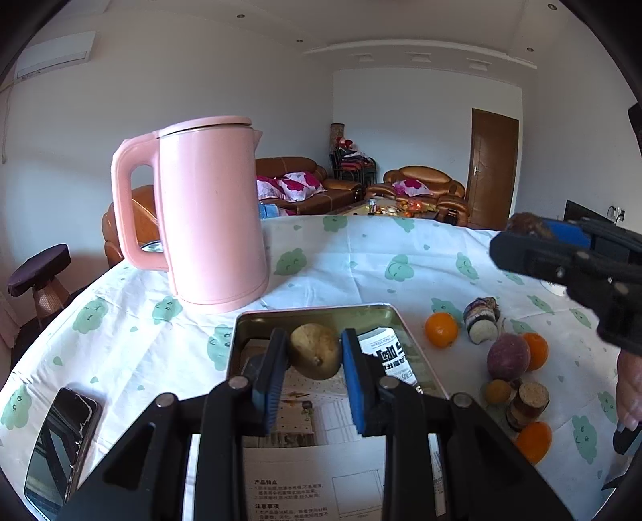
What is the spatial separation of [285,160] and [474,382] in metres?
3.334

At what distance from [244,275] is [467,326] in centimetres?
27.6

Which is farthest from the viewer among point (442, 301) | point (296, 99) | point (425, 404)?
point (296, 99)

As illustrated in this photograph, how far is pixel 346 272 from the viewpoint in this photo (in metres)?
0.380

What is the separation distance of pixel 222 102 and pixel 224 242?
2889mm

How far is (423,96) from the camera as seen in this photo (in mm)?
3103

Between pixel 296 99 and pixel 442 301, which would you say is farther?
pixel 296 99

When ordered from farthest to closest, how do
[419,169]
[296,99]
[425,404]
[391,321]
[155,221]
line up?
1. [419,169]
2. [296,99]
3. [155,221]
4. [391,321]
5. [425,404]

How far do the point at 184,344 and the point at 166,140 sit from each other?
0.220m

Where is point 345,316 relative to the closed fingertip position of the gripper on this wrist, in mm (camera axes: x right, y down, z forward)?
(30, 7, 106)

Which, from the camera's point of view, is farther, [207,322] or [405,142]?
[405,142]

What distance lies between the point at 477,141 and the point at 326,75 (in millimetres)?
2974

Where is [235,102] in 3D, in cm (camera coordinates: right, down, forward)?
(-94.8, -207.1, 232.4)

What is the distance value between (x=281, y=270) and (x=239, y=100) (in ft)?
9.912

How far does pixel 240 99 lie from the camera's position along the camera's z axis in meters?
2.361

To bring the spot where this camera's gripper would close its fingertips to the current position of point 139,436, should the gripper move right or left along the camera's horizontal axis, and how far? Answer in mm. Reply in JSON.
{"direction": "left", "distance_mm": 52}

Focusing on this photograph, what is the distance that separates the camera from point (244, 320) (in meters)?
0.214

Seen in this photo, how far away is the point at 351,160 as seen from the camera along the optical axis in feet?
12.434

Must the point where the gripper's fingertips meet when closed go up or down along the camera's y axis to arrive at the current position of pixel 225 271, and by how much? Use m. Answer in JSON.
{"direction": "up", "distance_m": 0.037}

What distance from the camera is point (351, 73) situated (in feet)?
11.465

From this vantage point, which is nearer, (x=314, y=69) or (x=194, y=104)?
(x=194, y=104)

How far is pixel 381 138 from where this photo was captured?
382.3cm

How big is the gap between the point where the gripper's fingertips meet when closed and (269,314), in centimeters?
10.0

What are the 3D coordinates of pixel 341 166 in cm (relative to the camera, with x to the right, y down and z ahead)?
(45.7, -182.6, 386.7)

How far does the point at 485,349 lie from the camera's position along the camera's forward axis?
222 mm

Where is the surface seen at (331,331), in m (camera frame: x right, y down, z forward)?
(0.008, 0.028, 0.116)

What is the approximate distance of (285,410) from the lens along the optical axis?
0.571ft
